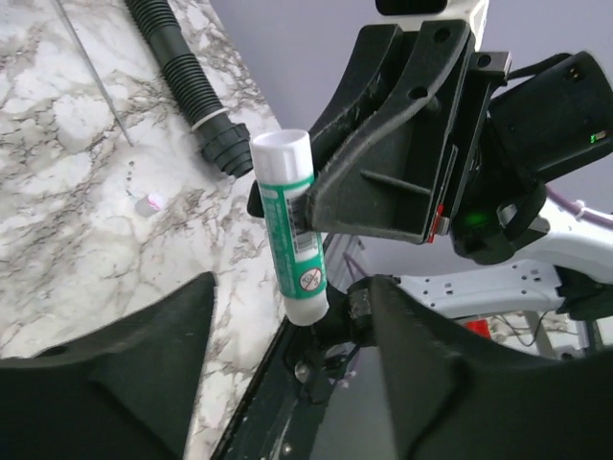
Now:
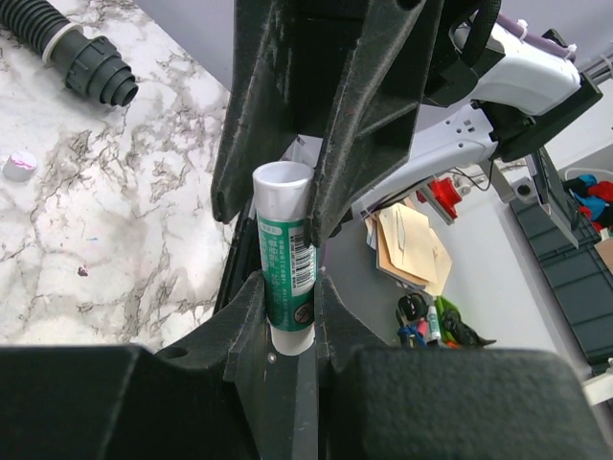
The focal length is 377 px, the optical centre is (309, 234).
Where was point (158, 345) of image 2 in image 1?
[197, 398]
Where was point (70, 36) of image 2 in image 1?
[219, 117]
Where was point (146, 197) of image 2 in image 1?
[227, 258]
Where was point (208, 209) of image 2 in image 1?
[271, 284]
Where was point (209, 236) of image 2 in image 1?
[265, 309]
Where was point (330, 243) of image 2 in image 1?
[364, 350]
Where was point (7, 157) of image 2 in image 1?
[142, 195]
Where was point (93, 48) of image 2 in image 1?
[234, 130]
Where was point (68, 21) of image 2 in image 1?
[222, 106]
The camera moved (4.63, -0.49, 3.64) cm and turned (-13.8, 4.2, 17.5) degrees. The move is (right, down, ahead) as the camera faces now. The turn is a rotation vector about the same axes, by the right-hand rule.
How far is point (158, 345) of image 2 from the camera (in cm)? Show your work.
In image 1: (197, 398)
Lens distortion: small
With the camera's turn undone = (197, 398) rotated by (13.8, -4.2, -17.5) degrees = (215, 330)
Disparity in x = 215 - 158 = 57 px
Pixels from centre = 215 - 309 = -94 px
Depth = (focal length × move right - pixels from centre × move ahead) / disparity = (377 × 4.63 - (-94) × 3.64) / 57 = (1745.51 - (-342.16)) / 57 = 2087.67 / 57 = 36.6 cm
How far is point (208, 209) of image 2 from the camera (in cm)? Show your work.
In image 1: (271, 284)
Lens distortion: small
With the camera's turn undone = (271, 284) rotated by (13.8, -4.2, -17.5) degrees = (247, 208)
Disparity in x = 247 - 208 = 39 px
Pixels from centre = 247 - 309 = -62 px
Depth = (focal length × move right - pixels from centre × move ahead) / disparity = (377 × 4.63 - (-62) × 3.64) / 39 = (1745.51 - (-225.68)) / 39 = 1971.19 / 39 = 50.5 cm
